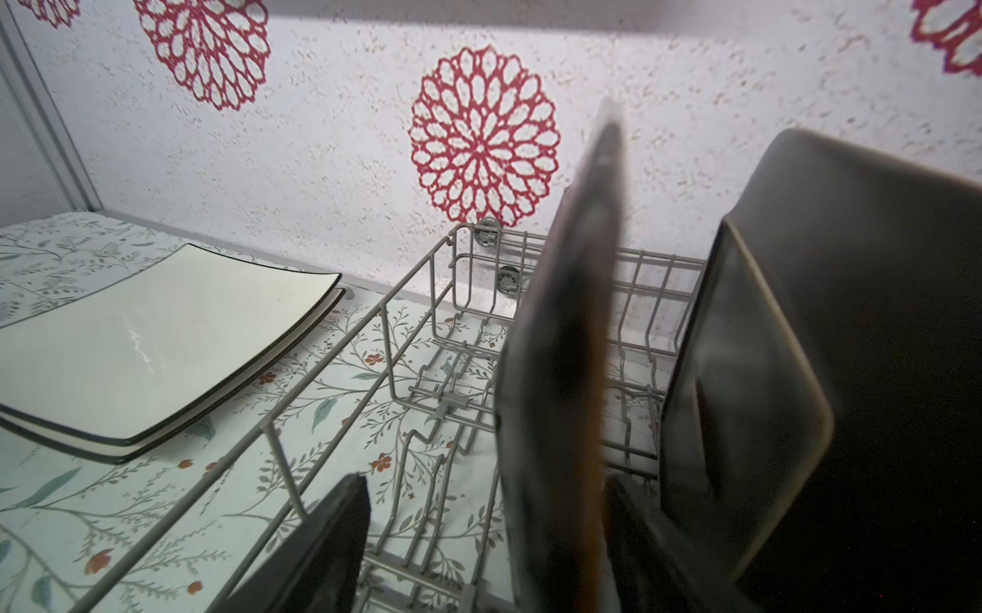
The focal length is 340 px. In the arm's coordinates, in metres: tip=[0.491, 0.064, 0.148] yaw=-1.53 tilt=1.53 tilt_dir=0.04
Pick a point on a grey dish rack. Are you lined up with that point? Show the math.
Grey dish rack: pixel (468, 279)
Going straight down, the gripper lands: below the picture
Offset right in the picture ~ -0.011 m
Offset up in the picture ~ 0.342 m
Picture right, in the arm's axes = (cos(yaw), sin(yaw)) = (cos(-1.53), sin(-1.53)) = (0.041, -0.999)
Picture up, in the arm's axes = (-sin(yaw), cos(yaw)) = (0.999, 0.041)
Move = offset right * picture right + offset up * picture up = -0.011 * (0.041, -0.999) + 0.342 * (0.999, 0.041) = (0.341, 0.025) m
Target = tip + move = (0.491, 0.064) + (0.341, 0.025) = (0.832, 0.089) m
Distance to move = sqrt(0.341**2 + 0.025**2) = 0.342 m
Lined up (within 0.02 m)? 0.342 >= 0.02, so no
